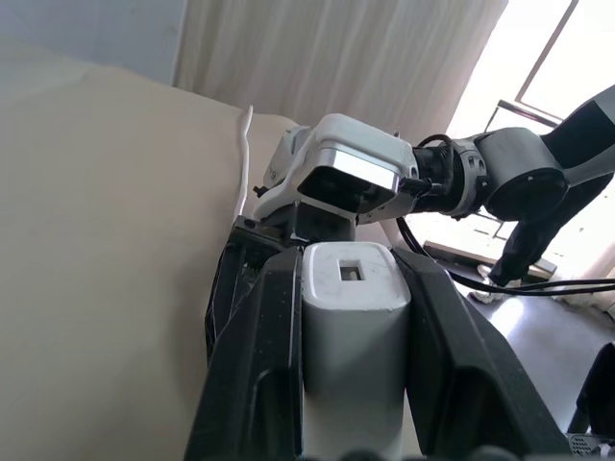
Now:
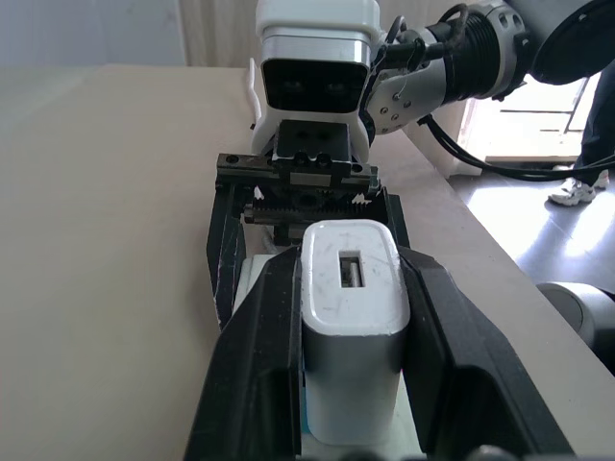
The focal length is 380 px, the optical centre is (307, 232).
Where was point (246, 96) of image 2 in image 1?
[238, 140]
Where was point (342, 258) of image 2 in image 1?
moved
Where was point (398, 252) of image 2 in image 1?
on the gripper
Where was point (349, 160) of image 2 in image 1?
hidden
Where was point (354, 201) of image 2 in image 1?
hidden
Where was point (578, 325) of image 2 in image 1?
hidden
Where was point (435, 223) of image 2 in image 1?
hidden
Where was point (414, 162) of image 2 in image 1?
hidden
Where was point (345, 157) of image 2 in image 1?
hidden
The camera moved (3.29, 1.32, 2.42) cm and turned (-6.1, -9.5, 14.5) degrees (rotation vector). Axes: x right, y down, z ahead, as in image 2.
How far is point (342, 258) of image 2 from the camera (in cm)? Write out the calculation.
Match in image 1: it moved, so can't triangulate
Depth ≈ 9.3 cm
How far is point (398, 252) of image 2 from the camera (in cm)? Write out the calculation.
Match in image 1: it moves with the camera, so can't triangulate
Depth ≈ 9.4 cm
